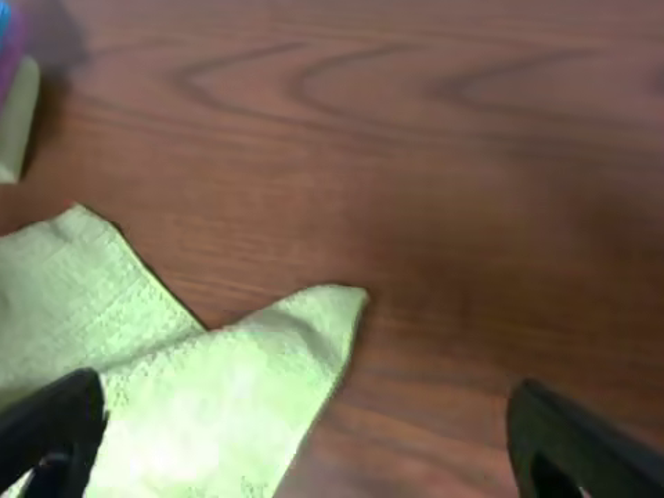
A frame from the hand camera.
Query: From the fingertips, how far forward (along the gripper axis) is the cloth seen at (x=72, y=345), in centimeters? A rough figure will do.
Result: Close to 15 centimeters.
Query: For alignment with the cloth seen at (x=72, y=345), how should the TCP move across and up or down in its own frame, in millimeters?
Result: The gripper should go 138 millimeters to the left and 93 millimeters down.
